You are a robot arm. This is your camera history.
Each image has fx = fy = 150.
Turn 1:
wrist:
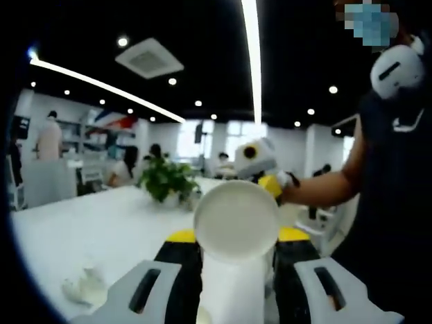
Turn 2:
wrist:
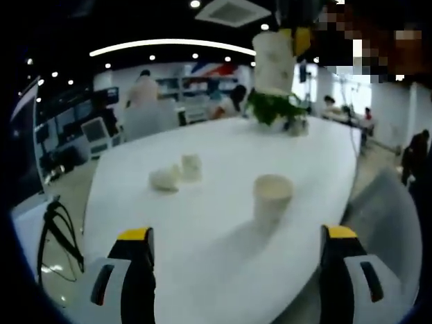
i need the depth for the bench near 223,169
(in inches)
20.2 inches
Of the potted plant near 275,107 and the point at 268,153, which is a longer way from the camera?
The potted plant near 275,107
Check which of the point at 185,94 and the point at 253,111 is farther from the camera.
The point at 185,94
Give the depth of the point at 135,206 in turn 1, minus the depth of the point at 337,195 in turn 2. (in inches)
19.2 inches
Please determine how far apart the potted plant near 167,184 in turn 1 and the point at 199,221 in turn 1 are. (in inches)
29.5 inches
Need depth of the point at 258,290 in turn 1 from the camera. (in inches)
11.2 inches
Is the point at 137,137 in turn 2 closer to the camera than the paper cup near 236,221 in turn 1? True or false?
False
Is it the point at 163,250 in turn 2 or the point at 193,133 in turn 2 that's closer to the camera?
The point at 163,250 in turn 2
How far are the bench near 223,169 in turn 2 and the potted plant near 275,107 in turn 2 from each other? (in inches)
21.7 inches
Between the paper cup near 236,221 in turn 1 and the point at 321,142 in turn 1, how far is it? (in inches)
213.2 inches
